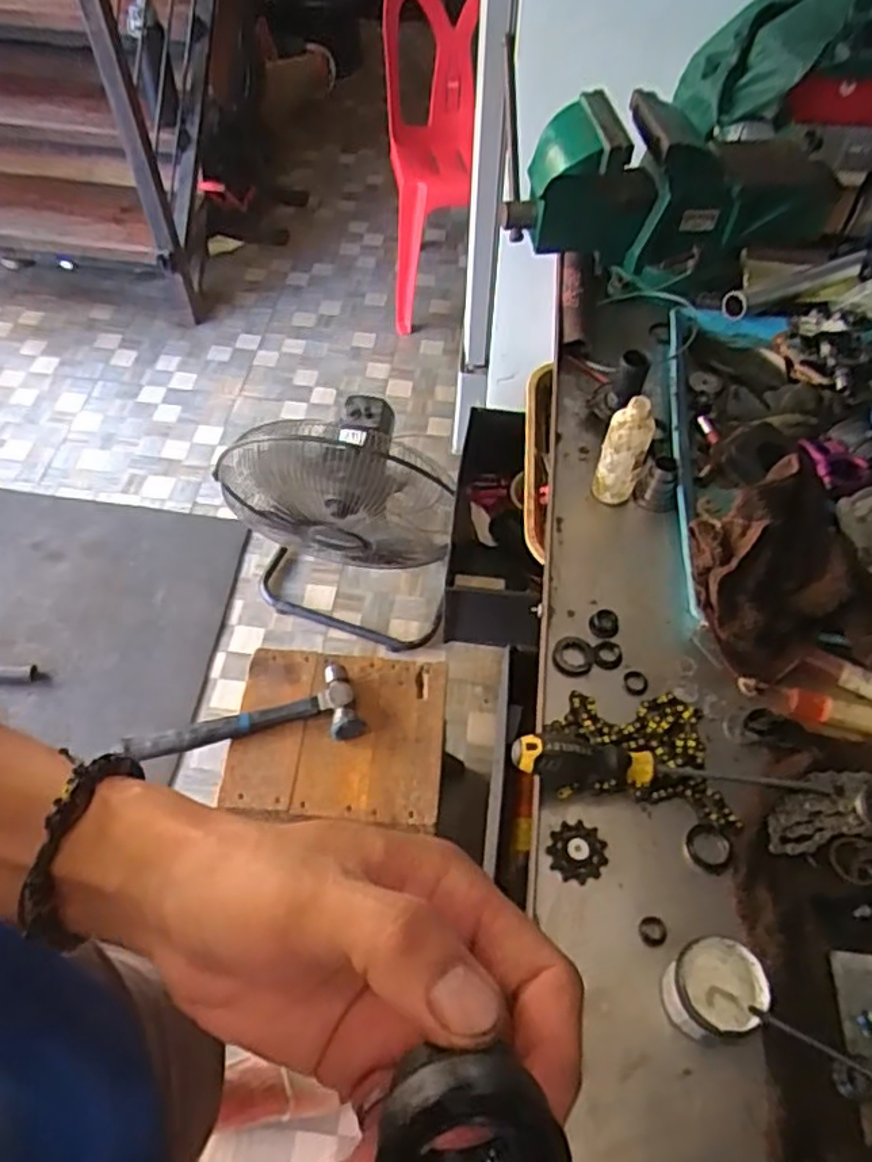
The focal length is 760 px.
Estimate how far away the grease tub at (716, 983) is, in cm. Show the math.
Edge pixels: (660, 990), (771, 990)
True size ≈ 7.0 cm
Apparent size = 771 − 660 = 111 px
Distance = focal length × true size ÷ apparent size = 760 × 7.0 ÷ 111 = 47.9 cm
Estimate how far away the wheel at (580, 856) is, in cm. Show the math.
Edge pixels: (580, 820), (580, 885)
True size ≈ 4.7 cm
Apparent size = 885 − 820 = 65 px
Distance = focal length × true size ÷ apparent size = 760 × 4.7 ÷ 65 = 55.0 cm
